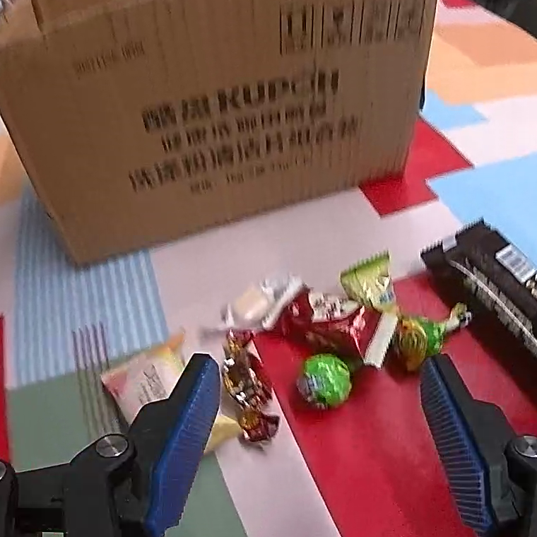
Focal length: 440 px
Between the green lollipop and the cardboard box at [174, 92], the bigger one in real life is the cardboard box.
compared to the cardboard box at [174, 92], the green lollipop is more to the right in this shot.
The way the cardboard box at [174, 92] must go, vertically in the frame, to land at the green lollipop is down.
